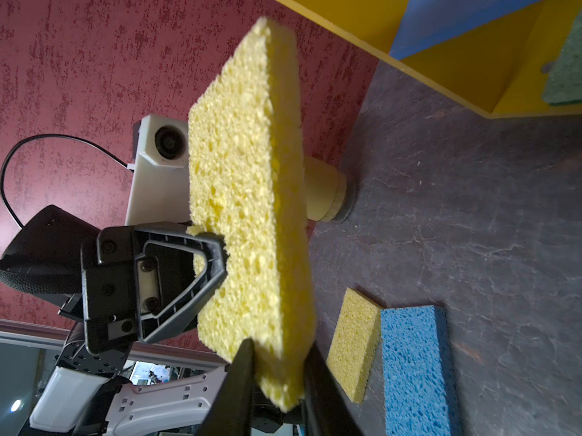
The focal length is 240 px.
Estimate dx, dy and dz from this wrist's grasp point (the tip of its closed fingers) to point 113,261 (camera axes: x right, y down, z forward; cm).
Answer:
(-10.0, -2.4, 4.6)

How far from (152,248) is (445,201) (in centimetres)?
31.0

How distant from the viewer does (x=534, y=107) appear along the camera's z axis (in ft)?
0.76

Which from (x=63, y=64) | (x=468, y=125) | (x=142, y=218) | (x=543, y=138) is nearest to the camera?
(x=142, y=218)

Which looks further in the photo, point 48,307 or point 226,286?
point 48,307

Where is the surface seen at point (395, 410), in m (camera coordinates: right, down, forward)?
(0.110, 0.192, 0.274)

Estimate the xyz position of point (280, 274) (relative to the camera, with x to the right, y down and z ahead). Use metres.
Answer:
(-0.004, 0.017, 0.078)

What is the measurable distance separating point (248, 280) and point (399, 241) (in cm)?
30.6

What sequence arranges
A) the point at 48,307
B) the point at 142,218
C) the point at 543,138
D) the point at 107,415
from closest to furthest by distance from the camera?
the point at 142,218
the point at 543,138
the point at 107,415
the point at 48,307

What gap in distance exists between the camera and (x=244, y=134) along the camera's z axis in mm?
90

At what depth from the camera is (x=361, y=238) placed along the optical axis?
0.43 m

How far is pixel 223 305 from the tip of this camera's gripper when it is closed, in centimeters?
2.8

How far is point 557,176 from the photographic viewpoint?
0.21 m

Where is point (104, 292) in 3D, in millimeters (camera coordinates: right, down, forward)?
(-114, 43, 143)

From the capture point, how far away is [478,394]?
0.23 metres

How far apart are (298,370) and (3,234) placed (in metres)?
0.77

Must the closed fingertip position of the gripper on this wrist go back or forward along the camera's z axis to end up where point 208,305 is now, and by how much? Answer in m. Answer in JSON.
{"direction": "forward", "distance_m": 0.024}

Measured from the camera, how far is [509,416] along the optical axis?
0.20 m

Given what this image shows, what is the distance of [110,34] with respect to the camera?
0.45 metres

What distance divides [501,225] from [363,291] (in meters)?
0.20

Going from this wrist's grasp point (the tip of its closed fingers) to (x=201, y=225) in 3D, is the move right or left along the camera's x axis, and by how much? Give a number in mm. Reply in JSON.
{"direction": "left", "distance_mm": 39}

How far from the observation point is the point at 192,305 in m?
0.12

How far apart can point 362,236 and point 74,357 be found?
15.64 inches

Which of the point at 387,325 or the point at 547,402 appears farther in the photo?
the point at 387,325

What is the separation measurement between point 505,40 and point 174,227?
33.3 centimetres

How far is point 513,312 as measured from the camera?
0.22m

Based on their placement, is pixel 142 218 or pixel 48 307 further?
pixel 48 307
